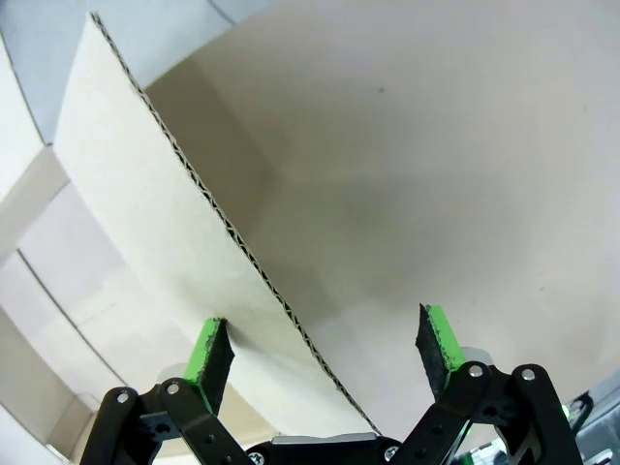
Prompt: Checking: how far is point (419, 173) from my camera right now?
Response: Close to 26.7 cm.

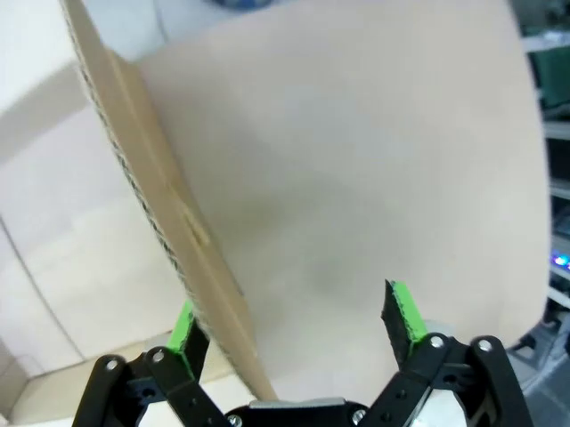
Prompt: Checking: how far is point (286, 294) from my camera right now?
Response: Close to 34.9 cm.

